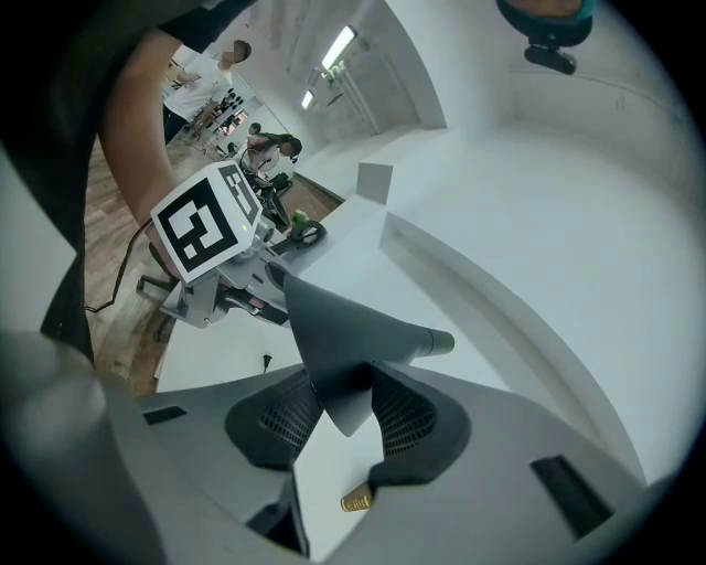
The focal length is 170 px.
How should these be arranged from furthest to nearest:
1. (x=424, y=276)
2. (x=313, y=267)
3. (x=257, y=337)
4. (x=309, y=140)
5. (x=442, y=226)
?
(x=309, y=140)
(x=313, y=267)
(x=424, y=276)
(x=442, y=226)
(x=257, y=337)

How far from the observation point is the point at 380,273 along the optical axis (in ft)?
2.801

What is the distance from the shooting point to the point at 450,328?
0.544 m

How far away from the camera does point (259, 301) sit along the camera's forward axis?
143mm

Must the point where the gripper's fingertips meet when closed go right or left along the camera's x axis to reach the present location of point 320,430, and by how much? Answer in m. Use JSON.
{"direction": "left", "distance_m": 0.115}

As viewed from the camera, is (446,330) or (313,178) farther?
(313,178)

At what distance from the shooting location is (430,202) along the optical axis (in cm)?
70.4

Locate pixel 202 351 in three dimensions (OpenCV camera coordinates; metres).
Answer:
(-0.410, 0.194, 0.345)

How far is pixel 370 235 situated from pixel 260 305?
812mm

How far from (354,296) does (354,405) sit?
0.750 meters

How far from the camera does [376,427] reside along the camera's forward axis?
468mm

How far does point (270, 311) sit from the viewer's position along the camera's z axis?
0.503ft

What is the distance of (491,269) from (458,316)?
21.2 cm

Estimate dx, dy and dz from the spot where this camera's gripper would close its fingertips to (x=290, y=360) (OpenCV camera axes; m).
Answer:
(-0.219, 0.240, 0.454)

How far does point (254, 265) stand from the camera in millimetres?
151

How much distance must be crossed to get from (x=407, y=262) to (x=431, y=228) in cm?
22.0

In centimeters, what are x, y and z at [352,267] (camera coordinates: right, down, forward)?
(0.2, -7.8, 96.7)

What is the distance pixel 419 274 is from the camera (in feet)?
2.394

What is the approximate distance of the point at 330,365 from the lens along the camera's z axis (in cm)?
9.6

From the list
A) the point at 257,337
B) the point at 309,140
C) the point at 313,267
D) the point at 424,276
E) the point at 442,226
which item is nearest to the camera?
the point at 257,337

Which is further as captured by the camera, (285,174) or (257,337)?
(285,174)

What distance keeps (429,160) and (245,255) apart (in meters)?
1.014

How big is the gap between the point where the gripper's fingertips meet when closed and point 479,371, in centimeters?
57.2

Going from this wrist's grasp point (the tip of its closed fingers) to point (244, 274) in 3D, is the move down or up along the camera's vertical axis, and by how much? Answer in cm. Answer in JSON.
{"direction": "up", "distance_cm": 5.9}

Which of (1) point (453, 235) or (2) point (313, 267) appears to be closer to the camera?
(1) point (453, 235)

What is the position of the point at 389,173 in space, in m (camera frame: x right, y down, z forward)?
(0.188, -0.534, 0.736)

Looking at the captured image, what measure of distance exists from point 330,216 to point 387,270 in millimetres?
555
